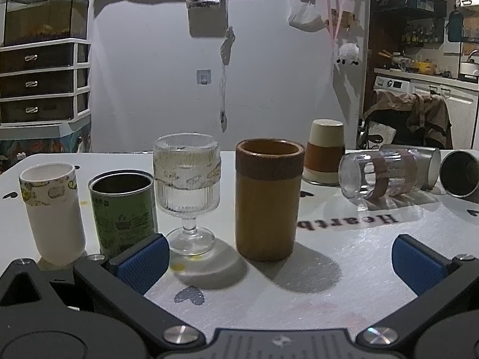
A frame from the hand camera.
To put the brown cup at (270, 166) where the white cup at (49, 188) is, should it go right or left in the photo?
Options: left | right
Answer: left
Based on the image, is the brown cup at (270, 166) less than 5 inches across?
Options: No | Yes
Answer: Yes
